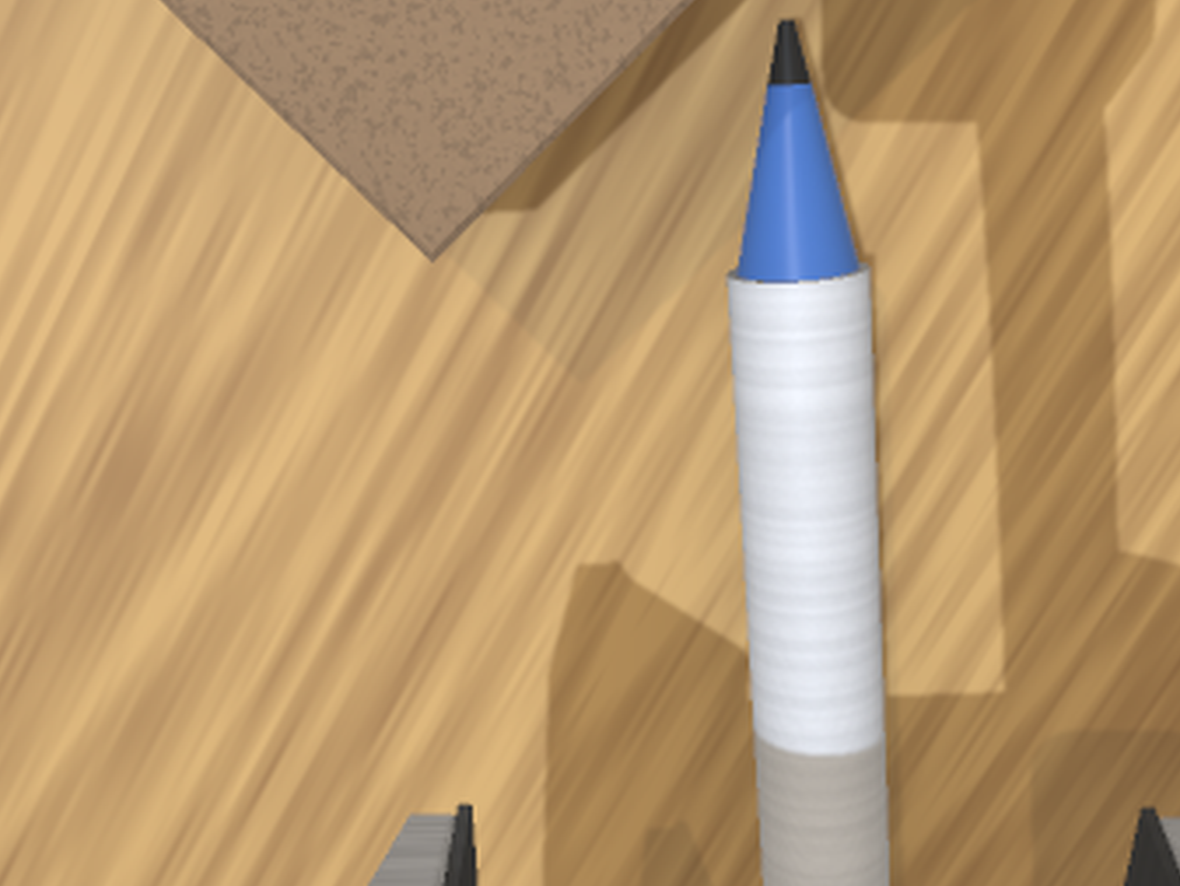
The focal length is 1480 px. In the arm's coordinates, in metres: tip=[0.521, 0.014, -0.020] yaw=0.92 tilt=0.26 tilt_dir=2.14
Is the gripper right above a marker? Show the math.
Marker: at (814, 593)
Spot straight below the gripper: (717, 612)
Gap right in the image ≈ 0.010 m
Gap up in the image ≈ 0.009 m
Image right, in the arm's axes = (cos(yaw), sin(yaw)) = (cos(0.92), sin(0.92)) = (0.606, 0.796)
Image up, in the arm's axes = (-sin(yaw), cos(yaw)) = (-0.796, 0.606)
Move = gap right × image right + gap up × image up = 0.010 × (0.606, 0.796) + 0.009 × (-0.796, 0.606) = (-0.001, 0.013) m
Target = tip + move = (0.521, 0.014) + (-0.001, 0.013) = (0.520, 0.027) m
Length of the move = √((-0.001)² + 0.013²) = 0.013 m
Lined up (within 0.02 m)? 0.013 < 0.02, so yes
